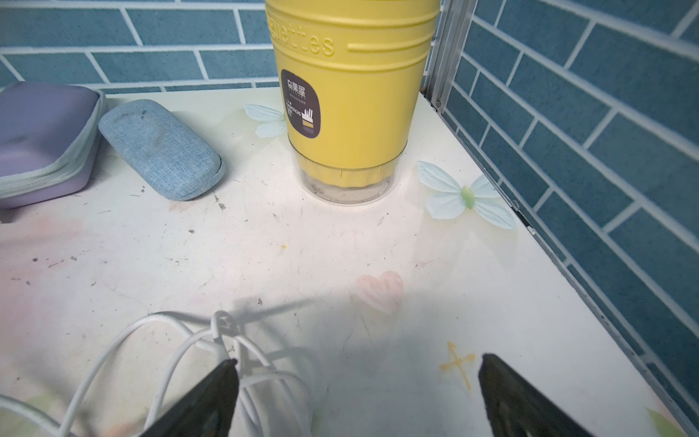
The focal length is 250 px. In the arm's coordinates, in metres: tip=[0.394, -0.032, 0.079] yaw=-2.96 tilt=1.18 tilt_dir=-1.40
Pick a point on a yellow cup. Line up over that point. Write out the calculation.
Yellow cup: at (351, 95)
Spot straight below the gripper: (348, 398)
Gap right in the image ≈ -0.003 m
Gap up in the image ≈ 0.131 m
Image right, in the arm's axes = (cos(yaw), sin(yaw)) = (cos(-2.96), sin(-2.96)) = (-0.984, -0.181)
Image up, in the arm's axes = (-sin(yaw), cos(yaw)) = (0.181, -0.984)
Move = gap right × image right + gap up × image up = -0.003 × (-0.984, -0.181) + 0.131 × (0.181, -0.984) = (0.027, -0.128) m
Target = tip + move = (0.394, -0.032) + (0.027, -0.128) = (0.421, -0.160) m
Distance to move = √(0.027² + (-0.128)²) = 0.131 m
Lined up before the move (within 0.02 m)? 0.131 ≥ 0.02, so no
